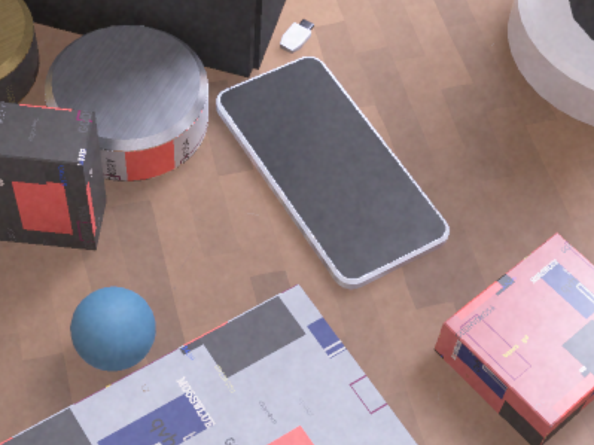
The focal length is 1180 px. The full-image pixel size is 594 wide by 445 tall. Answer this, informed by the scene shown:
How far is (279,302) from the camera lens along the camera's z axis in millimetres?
574

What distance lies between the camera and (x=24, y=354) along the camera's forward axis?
1.862 ft

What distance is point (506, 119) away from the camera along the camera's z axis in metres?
0.665

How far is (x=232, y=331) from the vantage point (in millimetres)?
564

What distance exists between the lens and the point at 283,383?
1.808ft
